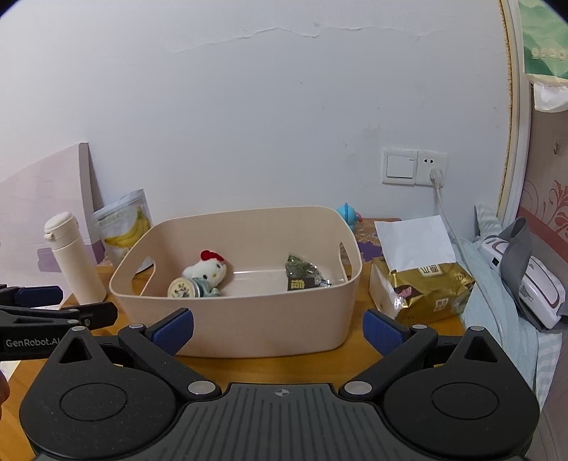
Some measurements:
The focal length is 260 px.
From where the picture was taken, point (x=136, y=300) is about twenty-four centimetres away.
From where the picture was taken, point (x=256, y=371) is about twenty-nine centimetres away.
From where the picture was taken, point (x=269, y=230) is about forty-two centimetres away.
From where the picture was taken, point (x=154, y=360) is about seven centimetres away.
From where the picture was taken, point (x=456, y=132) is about forty-nine centimetres away.
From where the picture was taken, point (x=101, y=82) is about forty-seven centimetres away.
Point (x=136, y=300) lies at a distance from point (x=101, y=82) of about sixty-three centimetres.
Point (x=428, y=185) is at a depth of fifty-seven centimetres.
